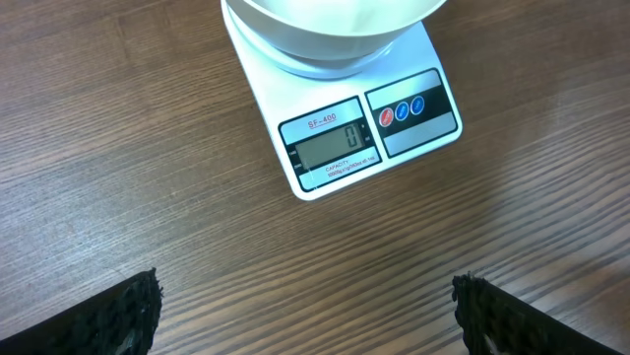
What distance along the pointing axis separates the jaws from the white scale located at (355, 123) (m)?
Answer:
0.169 m
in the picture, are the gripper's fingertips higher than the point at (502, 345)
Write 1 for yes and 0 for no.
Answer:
1
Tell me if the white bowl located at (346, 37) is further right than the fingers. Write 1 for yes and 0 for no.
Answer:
1
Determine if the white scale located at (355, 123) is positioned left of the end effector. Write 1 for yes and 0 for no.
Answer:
0
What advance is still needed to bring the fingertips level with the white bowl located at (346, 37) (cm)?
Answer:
11.1 cm
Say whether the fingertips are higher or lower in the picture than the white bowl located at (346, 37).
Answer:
lower
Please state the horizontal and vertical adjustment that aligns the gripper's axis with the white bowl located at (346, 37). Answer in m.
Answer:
right: 0.017 m, then up: 0.065 m
